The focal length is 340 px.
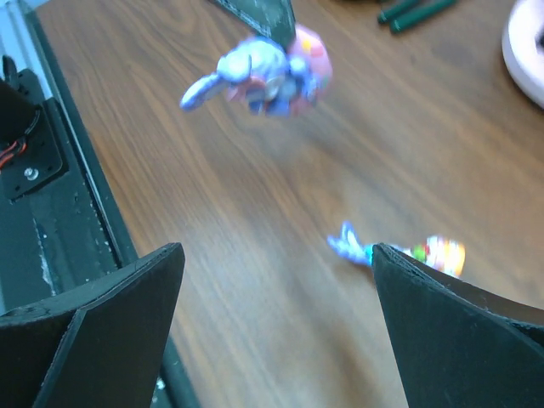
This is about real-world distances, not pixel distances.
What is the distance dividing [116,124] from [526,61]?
0.416 metres

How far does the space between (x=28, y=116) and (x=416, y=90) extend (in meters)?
0.427

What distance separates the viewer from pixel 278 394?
0.800ft

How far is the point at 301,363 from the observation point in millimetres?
249

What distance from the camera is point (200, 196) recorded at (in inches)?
12.80

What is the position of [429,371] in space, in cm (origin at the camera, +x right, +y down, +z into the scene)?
(4.2, 4.5, 9.1)

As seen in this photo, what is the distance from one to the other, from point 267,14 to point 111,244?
254mm

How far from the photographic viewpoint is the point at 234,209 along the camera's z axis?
31.2cm

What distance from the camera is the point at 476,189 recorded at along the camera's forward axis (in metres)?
0.275

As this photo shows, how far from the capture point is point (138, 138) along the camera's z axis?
0.372 metres

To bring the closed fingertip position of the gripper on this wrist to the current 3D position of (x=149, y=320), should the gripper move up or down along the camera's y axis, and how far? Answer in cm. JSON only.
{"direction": "down", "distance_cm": 1.9}

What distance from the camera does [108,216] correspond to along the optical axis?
33.7cm

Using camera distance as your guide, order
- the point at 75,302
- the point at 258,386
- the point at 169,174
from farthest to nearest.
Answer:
the point at 169,174, the point at 258,386, the point at 75,302

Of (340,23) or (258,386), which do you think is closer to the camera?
(258,386)

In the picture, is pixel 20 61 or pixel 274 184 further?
pixel 20 61

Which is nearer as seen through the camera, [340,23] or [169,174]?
[169,174]

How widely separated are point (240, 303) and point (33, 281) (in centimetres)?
20.6

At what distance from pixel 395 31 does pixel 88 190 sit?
37.0 cm

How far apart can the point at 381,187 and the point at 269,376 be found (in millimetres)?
179

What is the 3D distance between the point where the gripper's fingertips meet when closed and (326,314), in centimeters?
13.3

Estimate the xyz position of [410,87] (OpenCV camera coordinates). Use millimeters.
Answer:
(130, -120, 329)

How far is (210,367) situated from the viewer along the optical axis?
261 millimetres

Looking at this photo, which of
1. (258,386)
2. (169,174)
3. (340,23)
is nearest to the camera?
(258,386)

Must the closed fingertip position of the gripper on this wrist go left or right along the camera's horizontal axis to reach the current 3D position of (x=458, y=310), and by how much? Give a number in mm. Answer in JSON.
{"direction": "right", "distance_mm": 43}

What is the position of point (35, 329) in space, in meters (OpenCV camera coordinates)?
(-0.045, 0.022, 0.060)

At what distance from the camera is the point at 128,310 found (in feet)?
0.318

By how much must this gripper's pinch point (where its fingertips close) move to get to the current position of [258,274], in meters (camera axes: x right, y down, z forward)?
(-0.015, 0.038, 0.133)
